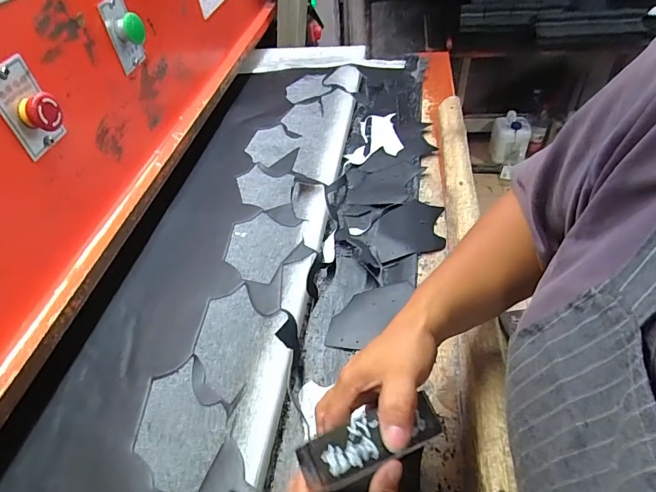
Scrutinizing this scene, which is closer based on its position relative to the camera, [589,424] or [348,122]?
[589,424]

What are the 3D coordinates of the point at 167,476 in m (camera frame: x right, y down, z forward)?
(-0.153, 0.220, 0.397)

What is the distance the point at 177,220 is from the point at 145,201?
6.5cm

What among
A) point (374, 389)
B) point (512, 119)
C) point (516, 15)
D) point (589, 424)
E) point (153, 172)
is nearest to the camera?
point (589, 424)

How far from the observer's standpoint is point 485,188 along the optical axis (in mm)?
2147

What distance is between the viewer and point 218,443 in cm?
41.5

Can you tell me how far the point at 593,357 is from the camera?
0.22m

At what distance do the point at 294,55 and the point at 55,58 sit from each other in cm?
68.6

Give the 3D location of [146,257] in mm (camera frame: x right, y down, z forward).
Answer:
(-266, 17, 615)

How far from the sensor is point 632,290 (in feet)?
0.70

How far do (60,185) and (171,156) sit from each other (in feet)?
0.71

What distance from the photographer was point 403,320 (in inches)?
13.95

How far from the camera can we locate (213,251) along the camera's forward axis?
0.62 metres

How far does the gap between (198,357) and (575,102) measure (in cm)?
228.9

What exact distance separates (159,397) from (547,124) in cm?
223.7

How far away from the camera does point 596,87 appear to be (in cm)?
202.9

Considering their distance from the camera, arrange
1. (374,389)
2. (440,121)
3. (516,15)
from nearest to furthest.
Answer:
(374,389) → (440,121) → (516,15)

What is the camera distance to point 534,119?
2.03 metres

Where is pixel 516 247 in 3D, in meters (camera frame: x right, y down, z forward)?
(0.176, 0.001, 0.391)

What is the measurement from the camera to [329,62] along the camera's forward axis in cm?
102.3

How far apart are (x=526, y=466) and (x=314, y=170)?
554 millimetres

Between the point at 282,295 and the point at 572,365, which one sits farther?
the point at 282,295
